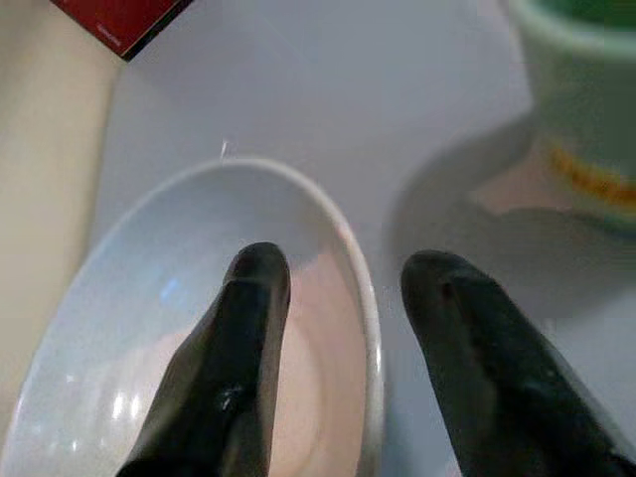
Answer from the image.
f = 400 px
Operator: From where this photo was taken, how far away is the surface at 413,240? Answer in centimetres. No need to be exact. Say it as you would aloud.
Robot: sixteen centimetres
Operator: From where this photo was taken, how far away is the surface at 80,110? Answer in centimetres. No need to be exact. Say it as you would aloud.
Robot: forty-five centimetres
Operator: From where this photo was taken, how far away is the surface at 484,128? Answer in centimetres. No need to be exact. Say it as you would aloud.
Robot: seventeen centimetres
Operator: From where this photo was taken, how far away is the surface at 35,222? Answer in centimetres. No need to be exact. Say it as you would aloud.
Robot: thirty-four centimetres
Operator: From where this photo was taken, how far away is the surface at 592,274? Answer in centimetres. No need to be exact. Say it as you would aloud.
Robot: twelve centimetres
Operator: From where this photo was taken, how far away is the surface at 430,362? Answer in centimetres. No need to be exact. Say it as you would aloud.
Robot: eight centimetres
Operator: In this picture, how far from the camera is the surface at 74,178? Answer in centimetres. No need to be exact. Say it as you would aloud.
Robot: forty centimetres
